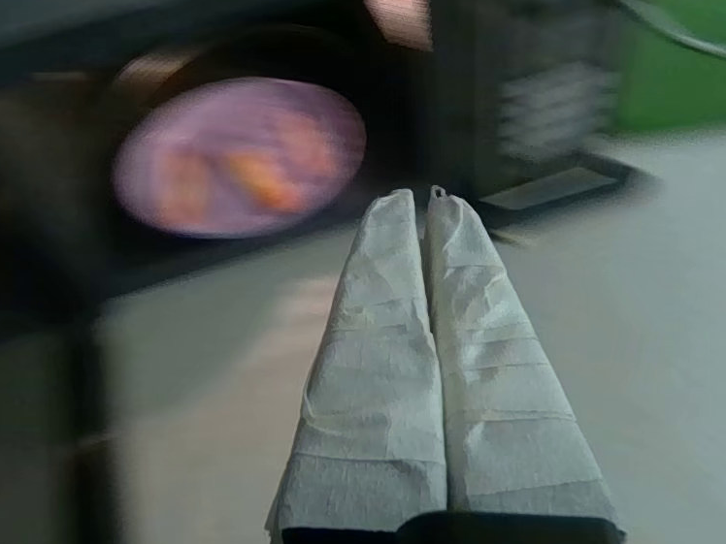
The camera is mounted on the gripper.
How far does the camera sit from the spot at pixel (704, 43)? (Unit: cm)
Approx. 61.0 cm

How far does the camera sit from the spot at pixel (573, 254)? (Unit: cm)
Approx. 53.2 cm

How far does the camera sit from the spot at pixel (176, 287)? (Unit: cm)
Approx. 57.9 cm

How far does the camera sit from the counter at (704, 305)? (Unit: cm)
Approx. 49.1 cm

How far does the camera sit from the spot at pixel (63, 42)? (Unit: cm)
Approx. 37.4 cm

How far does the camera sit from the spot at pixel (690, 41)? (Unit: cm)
Approx. 61.5 cm

